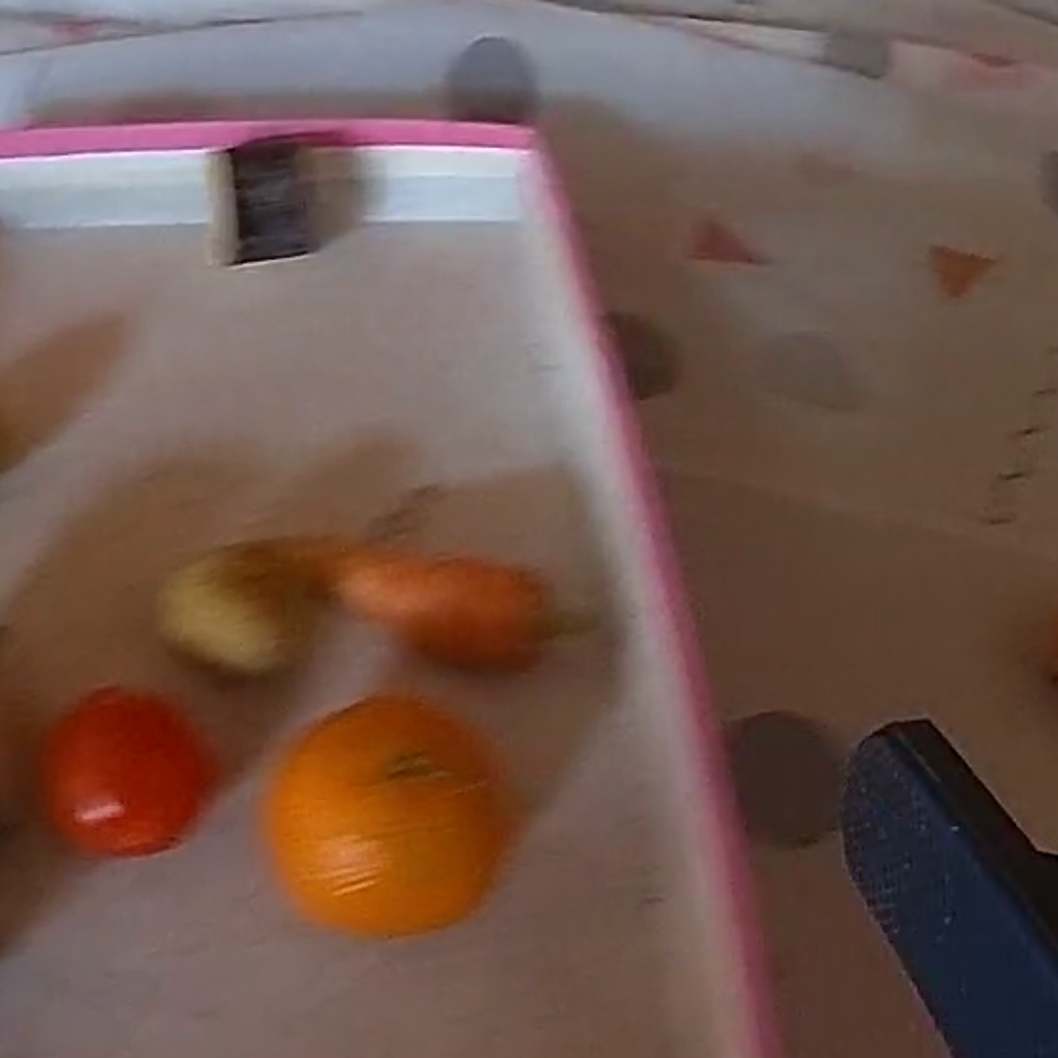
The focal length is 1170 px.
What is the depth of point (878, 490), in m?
0.270
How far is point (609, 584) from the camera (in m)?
0.233
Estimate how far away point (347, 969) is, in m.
0.182
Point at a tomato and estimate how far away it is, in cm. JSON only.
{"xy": [127, 770], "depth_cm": 18.4}
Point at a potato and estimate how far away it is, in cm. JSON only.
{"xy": [241, 609], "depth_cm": 20.8}
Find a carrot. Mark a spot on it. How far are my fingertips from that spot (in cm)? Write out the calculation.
Where the fingertips would meet: pixel (353, 685), depth ≈ 13.1 cm
Carrot: pixel (450, 605), depth ≈ 21.7 cm
Forward = object depth - fingertip depth = 21.7 - 13.1 = 8.6 cm
Right of the fingertips ≈ 1.8 cm
Down from the fingertips ≈ 0.8 cm
Straight-line distance = √(forward² + right² + down²) = √(8.6² + 1.8² + 0.8²) = 8.8 cm
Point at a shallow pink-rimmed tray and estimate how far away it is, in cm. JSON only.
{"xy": [653, 581], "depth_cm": 21.0}
